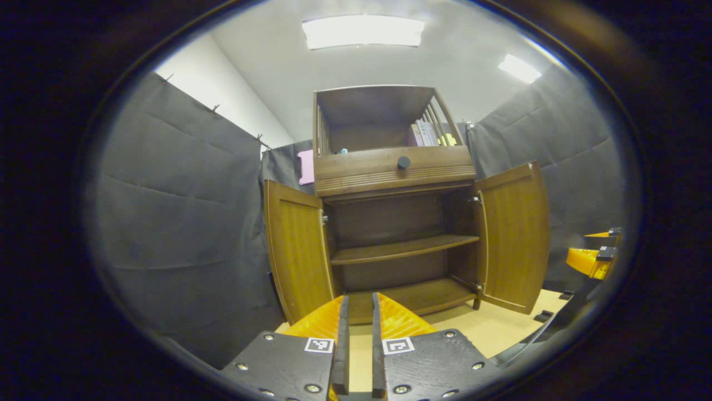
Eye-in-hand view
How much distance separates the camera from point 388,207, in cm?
The camera is 81.7cm from point 388,207.
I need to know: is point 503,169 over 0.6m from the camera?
Yes
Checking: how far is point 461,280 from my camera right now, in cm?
Roughly 63.6cm.
